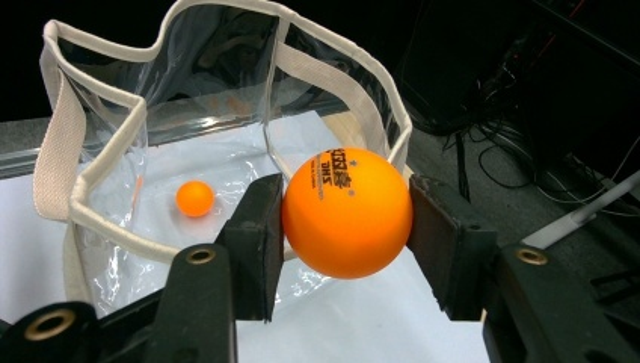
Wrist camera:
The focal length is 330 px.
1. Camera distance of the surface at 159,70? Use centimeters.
29.4
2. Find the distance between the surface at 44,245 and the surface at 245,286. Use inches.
14.1
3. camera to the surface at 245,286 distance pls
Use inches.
2.8
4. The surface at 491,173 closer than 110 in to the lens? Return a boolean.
true
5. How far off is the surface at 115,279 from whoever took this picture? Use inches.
12.4
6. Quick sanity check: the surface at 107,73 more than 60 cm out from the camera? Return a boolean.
false
